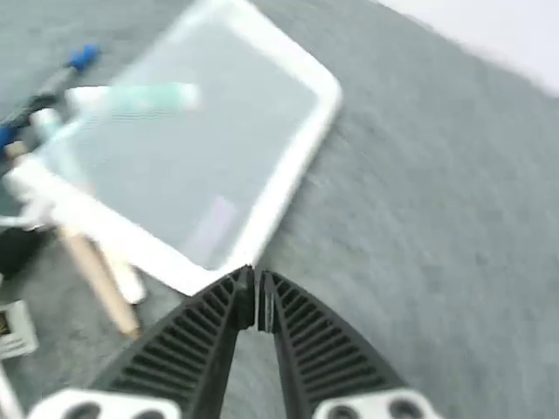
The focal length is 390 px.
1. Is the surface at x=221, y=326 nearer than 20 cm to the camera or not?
yes
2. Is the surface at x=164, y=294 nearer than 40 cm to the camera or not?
yes
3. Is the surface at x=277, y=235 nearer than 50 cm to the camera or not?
yes
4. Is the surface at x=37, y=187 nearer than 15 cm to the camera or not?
no
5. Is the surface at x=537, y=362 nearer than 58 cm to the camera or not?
yes
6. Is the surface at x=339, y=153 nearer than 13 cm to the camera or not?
no
